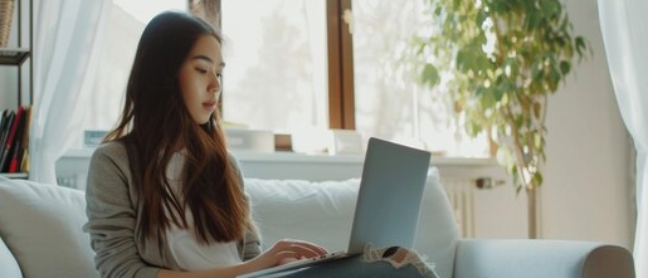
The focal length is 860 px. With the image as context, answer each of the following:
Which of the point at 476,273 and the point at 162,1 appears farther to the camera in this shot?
the point at 162,1

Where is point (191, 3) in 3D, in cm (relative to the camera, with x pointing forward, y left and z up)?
(298, 46, 47)

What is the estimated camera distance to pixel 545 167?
12.0 feet

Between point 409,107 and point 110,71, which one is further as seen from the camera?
point 409,107

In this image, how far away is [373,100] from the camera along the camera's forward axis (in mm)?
3468

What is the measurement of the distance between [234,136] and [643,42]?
145 cm

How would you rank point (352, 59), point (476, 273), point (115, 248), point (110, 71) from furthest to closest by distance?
point (352, 59) > point (110, 71) > point (476, 273) > point (115, 248)

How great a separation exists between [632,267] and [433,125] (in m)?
1.67

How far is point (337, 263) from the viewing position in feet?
4.50

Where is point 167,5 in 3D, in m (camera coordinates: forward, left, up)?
(2.99, 0.54, 0.46)

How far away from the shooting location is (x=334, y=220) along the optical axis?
7.51 feet

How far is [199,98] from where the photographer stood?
5.44ft

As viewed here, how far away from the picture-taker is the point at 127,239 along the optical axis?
59.6 inches

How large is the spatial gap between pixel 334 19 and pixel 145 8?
769mm

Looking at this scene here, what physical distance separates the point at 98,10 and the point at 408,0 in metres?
1.53

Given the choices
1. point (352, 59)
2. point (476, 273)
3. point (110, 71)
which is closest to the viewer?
point (476, 273)

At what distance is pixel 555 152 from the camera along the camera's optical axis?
3665mm

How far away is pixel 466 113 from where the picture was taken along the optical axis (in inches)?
131

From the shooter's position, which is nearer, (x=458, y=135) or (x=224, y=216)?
(x=224, y=216)

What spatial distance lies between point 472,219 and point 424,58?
68 cm

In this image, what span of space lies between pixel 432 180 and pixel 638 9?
3.66ft

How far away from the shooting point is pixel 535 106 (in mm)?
3244

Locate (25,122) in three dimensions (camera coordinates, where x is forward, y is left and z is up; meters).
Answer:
(2.31, 0.81, 0.04)
